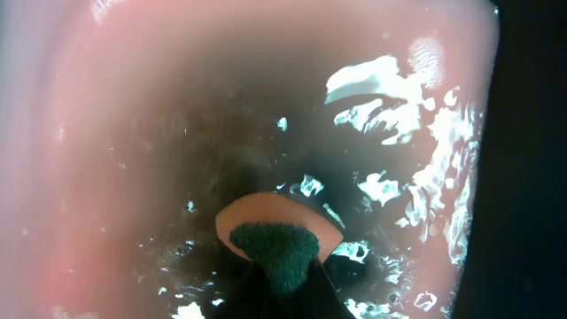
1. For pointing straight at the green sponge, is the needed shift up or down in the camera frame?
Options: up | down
up
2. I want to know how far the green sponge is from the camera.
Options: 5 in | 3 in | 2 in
3 in
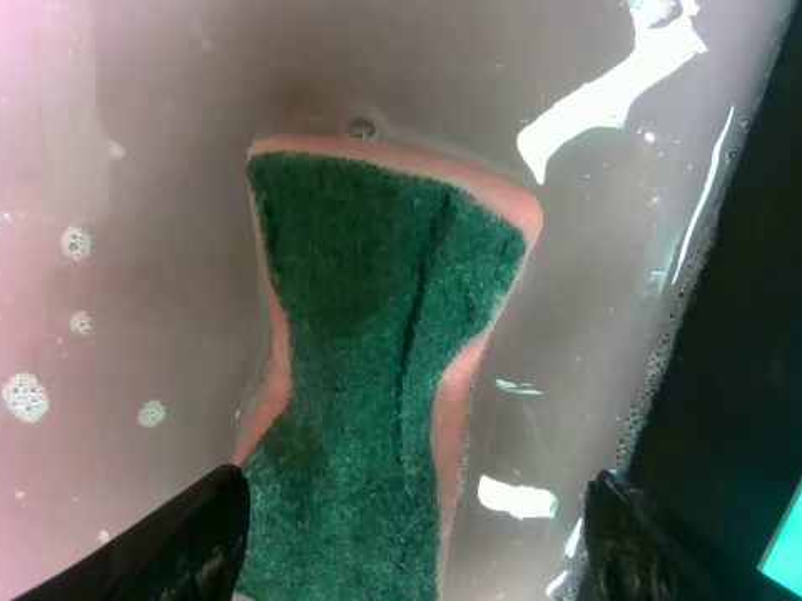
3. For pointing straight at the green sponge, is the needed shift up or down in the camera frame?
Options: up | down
up
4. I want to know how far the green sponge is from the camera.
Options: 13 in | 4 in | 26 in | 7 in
4 in
